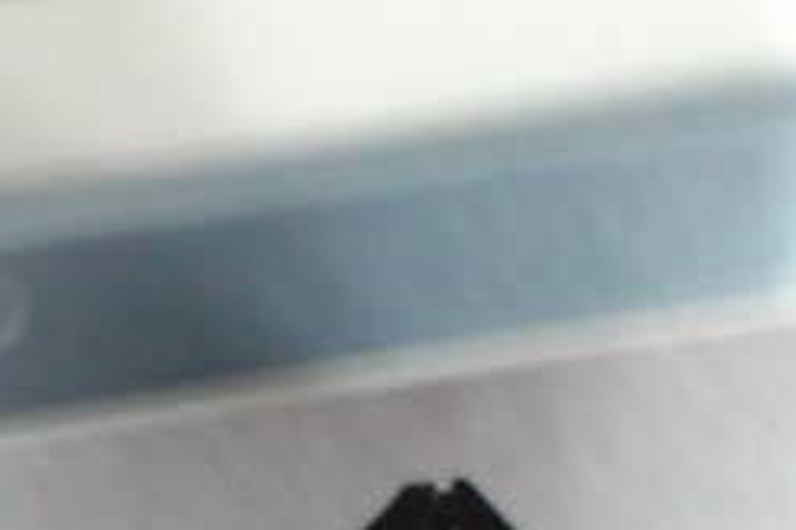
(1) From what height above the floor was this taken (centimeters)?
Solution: 18.4
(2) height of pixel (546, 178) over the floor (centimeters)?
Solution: 4.7
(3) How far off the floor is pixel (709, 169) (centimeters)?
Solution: 4.7
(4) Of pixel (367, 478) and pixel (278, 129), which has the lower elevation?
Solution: pixel (367, 478)
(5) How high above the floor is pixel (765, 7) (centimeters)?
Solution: 4.6
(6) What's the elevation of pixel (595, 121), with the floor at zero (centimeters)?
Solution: 4.7
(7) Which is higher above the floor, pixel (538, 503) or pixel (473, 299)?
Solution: pixel (473, 299)
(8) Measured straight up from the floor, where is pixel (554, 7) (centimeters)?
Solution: 4.6
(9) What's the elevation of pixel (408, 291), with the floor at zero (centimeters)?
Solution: 4.4
